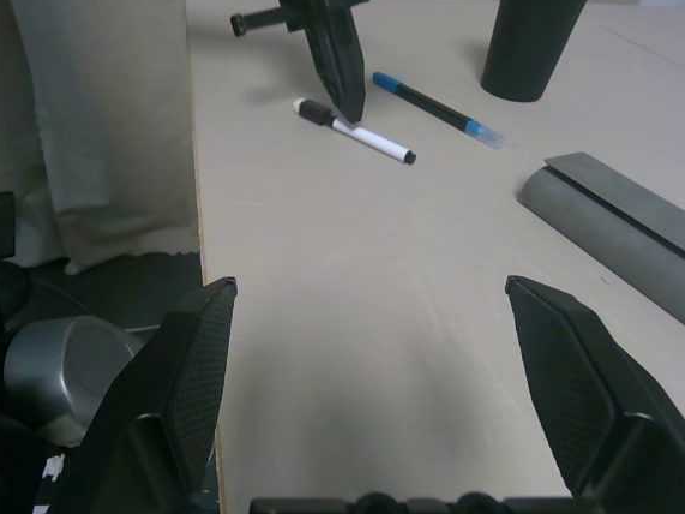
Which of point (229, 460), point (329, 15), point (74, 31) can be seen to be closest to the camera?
point (229, 460)

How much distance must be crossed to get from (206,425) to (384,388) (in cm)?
13.1

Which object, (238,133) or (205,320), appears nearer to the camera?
(205,320)

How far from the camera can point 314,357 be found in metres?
0.228

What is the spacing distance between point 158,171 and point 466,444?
1.164 m

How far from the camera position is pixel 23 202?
114.0 cm

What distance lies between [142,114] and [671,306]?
43.59 inches

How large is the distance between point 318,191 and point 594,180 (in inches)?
7.07

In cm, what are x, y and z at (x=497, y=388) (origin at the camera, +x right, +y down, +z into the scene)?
(7.4, 6.3, 22.5)

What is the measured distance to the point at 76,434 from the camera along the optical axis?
345 millimetres

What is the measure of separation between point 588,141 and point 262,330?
1.136ft

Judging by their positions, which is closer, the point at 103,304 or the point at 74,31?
the point at 74,31

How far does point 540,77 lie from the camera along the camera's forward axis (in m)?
0.458

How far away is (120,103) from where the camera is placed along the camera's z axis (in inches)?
41.61

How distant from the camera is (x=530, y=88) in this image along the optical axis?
1.515 ft

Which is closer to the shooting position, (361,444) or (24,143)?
(361,444)

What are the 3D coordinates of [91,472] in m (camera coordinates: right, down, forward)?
(-0.037, 0.032, 0.068)

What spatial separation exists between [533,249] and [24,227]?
1.279 metres

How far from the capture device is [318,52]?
0.341 m

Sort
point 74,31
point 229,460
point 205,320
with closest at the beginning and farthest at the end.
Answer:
1. point 205,320
2. point 229,460
3. point 74,31

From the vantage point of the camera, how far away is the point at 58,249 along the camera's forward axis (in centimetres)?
125.8

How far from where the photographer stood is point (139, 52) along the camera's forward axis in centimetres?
100.5

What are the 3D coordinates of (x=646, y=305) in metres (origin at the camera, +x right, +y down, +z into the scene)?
(0.177, 0.028, 0.277)
